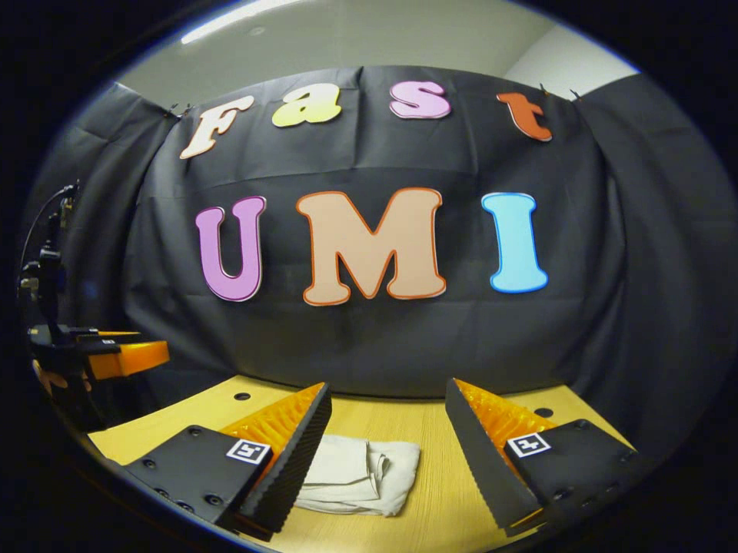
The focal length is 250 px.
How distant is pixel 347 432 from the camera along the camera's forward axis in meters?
0.467

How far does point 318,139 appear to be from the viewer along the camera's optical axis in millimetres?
546

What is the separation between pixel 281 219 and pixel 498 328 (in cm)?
60.9

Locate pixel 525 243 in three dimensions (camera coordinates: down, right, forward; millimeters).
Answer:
(-97, 392, 528)

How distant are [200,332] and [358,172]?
0.676 metres

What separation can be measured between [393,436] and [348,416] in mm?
142

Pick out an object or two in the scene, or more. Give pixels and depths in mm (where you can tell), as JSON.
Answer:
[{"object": "trousers", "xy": [360, 475]}, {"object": "booth wall", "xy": [383, 338], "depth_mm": 587}]

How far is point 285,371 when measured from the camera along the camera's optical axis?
0.623 metres

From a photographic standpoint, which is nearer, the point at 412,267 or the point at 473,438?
the point at 473,438

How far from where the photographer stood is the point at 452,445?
1.258 ft

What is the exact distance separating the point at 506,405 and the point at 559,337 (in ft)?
1.994

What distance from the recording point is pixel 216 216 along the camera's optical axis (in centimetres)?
54.0

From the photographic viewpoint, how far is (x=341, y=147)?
0.544 m

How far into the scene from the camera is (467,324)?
0.553 meters

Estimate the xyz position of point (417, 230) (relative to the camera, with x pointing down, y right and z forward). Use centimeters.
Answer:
(-12.0, 11.1, 55.1)

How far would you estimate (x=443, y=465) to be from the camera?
0.322m
